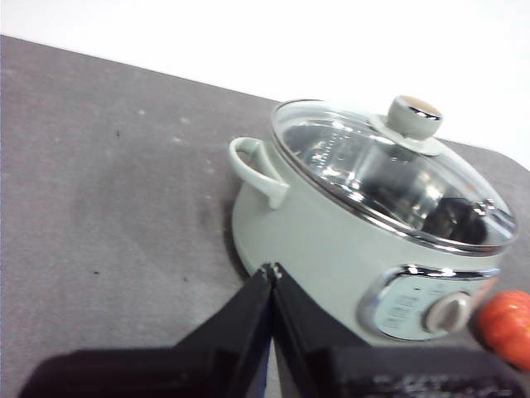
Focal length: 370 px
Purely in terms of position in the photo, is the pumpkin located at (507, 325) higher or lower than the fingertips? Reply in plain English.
In the photo, the pumpkin located at (507, 325) appears lower than the fingertips.
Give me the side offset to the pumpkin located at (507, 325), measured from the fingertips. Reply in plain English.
Just about 239 millimeters right.
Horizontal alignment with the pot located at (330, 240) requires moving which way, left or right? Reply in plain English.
The pot located at (330, 240)? right.
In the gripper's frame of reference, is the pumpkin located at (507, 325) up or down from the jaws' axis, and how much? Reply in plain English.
It's 182 millimeters down.
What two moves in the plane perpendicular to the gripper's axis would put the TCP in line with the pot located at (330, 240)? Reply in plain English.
Shift 44 millimeters right and 54 millimeters down.
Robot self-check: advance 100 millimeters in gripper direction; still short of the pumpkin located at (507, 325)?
yes
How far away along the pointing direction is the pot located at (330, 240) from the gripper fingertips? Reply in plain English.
Something like 134 millimeters.
